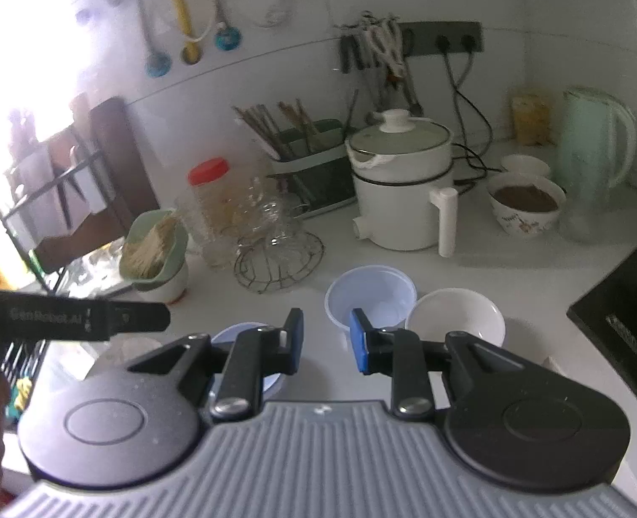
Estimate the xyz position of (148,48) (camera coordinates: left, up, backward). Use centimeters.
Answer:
(34.7, 41.5, -44.6)

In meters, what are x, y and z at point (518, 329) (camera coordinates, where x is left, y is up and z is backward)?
(-0.261, -0.097, -0.337)

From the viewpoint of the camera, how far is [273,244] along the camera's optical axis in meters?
0.465

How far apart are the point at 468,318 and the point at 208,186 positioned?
51.0cm

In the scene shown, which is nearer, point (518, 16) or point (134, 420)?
point (134, 420)

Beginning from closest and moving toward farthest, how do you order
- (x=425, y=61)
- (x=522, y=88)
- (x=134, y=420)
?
(x=134, y=420)
(x=425, y=61)
(x=522, y=88)

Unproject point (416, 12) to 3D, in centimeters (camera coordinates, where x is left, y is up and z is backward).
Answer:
(-22.8, 57.0, -52.6)

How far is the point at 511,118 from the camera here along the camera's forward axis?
2.417ft

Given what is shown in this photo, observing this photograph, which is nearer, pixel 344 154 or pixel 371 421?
pixel 371 421

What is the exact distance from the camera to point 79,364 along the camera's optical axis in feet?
1.428

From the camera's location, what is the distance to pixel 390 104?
0.556 metres

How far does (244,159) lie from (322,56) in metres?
0.283

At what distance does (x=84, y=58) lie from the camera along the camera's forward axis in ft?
1.358

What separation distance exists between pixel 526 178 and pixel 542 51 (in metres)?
0.525

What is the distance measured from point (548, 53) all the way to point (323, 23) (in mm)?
666

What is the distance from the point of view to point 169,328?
1.575ft

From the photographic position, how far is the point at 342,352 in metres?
0.387

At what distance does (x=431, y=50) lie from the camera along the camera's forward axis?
58.5cm

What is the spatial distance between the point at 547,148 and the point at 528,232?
0.520 m

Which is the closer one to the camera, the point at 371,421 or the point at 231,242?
the point at 371,421

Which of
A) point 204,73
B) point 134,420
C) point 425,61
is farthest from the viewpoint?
point 425,61

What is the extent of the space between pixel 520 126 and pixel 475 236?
1.703 feet

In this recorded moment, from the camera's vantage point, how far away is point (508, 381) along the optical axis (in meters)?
0.058
